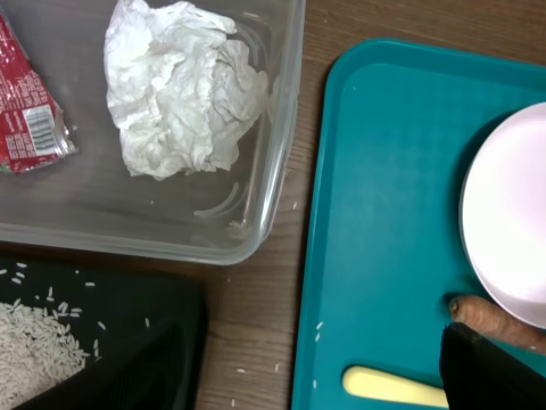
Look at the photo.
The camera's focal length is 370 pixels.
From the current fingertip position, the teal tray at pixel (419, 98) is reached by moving 0.085m to the right, 0.018m up and 0.240m forward.
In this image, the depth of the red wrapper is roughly 0.245m.
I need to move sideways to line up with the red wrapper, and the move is 0.206m to the left.
